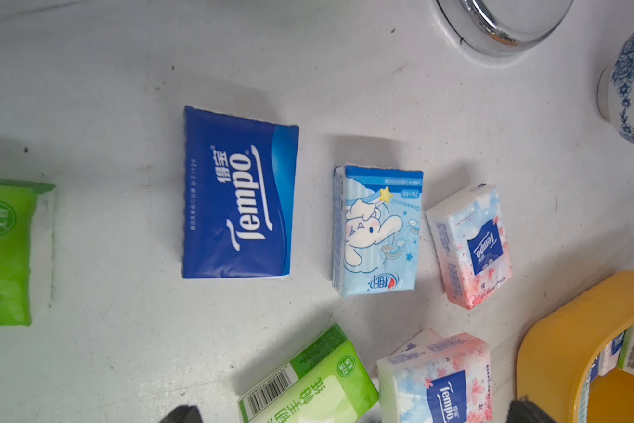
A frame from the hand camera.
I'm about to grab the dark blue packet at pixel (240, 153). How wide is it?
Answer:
Best guess: 5.0 cm.
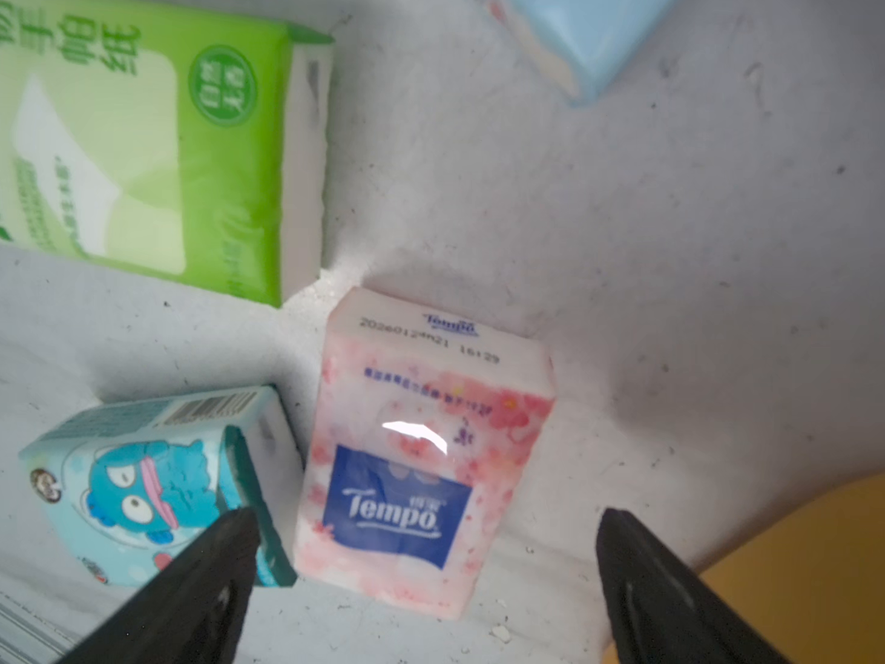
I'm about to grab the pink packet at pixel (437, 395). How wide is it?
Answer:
Best guess: 4.8 cm.
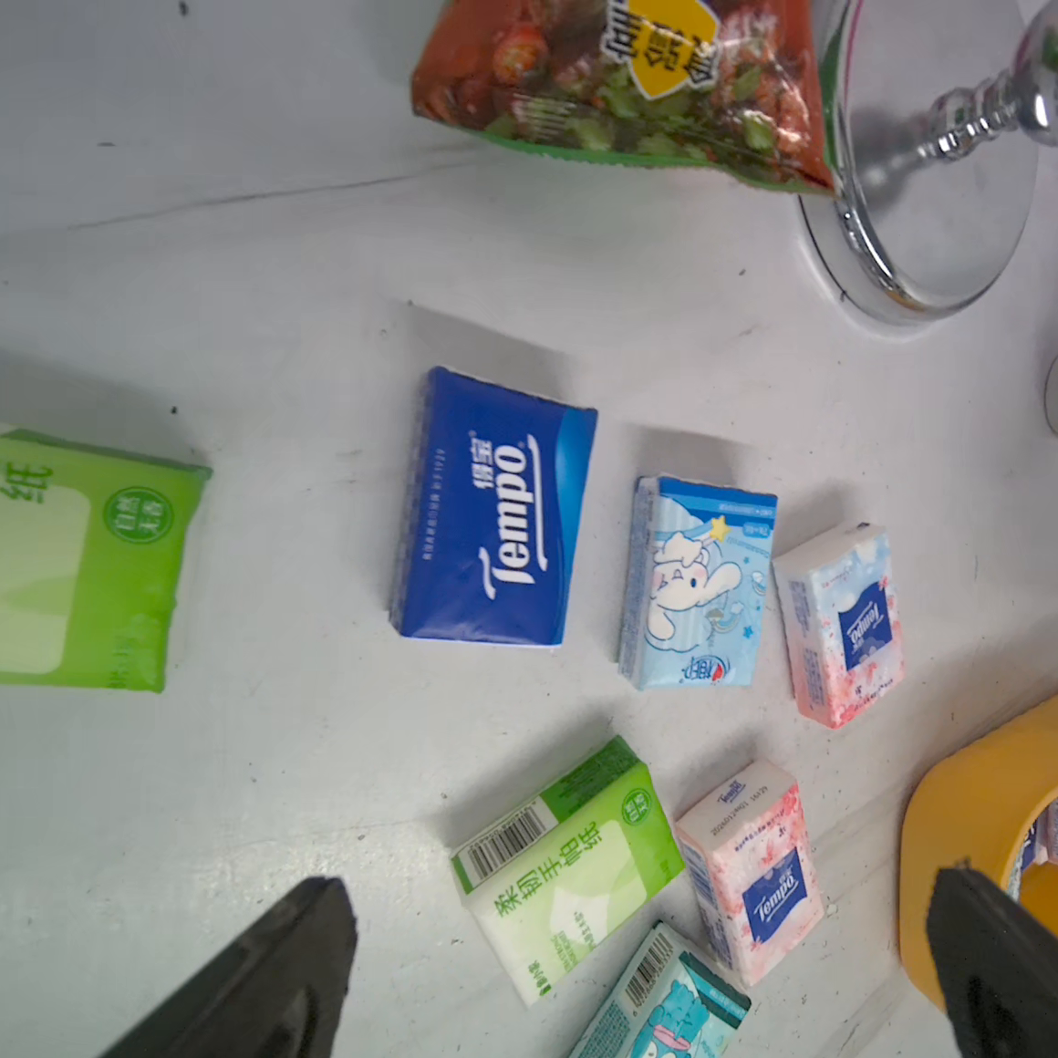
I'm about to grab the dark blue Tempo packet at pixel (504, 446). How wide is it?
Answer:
Best guess: 5.1 cm.
